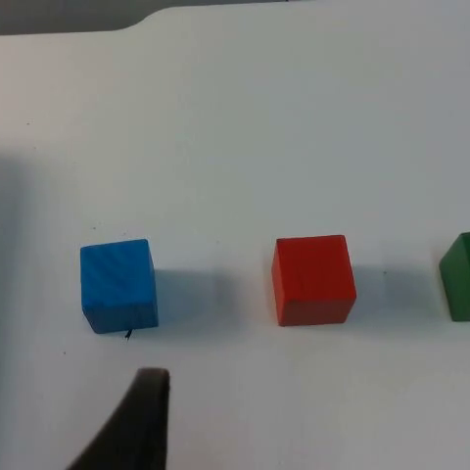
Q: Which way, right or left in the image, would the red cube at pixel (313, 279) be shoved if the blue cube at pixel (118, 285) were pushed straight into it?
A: right
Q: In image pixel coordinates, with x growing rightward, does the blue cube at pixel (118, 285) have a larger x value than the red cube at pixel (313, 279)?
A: no
